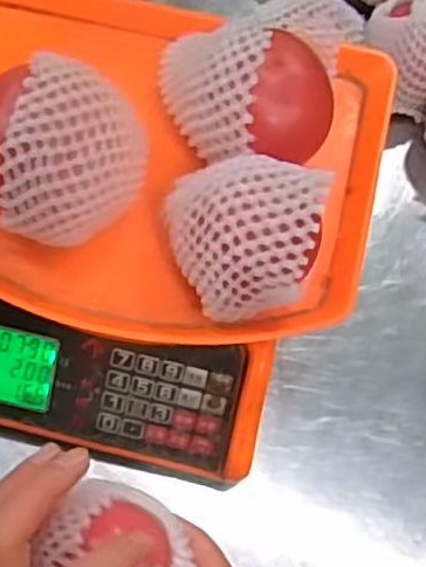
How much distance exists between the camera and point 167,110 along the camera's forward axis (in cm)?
47.2

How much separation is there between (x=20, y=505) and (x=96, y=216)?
18.3 centimetres

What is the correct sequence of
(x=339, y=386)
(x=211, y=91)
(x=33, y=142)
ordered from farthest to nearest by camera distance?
(x=339, y=386) → (x=211, y=91) → (x=33, y=142)

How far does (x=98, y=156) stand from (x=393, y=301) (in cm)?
28.1

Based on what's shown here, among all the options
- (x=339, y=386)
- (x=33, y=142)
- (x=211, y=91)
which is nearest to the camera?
(x=33, y=142)

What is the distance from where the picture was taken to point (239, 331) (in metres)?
0.44

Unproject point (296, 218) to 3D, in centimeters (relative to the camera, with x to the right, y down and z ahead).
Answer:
(4.0, -3.1, 38.5)

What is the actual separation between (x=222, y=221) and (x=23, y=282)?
0.13 metres

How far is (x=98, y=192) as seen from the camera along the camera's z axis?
1.346 ft

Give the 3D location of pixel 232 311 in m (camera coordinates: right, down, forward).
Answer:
(0.010, 0.017, 0.418)

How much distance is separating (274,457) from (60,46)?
32.3 centimetres

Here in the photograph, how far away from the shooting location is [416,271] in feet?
1.97

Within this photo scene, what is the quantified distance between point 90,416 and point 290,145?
0.690 ft

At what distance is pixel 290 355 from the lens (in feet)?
1.85

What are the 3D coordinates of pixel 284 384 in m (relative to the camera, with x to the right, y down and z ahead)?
(0.053, 0.076, 0.558)

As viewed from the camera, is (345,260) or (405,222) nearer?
(345,260)

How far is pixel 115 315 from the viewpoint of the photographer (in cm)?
43.3

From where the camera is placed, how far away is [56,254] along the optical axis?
0.45 meters

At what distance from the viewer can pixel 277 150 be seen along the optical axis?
1.422 ft

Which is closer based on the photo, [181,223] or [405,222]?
[181,223]

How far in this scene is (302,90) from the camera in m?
0.45

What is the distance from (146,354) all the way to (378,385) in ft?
0.62
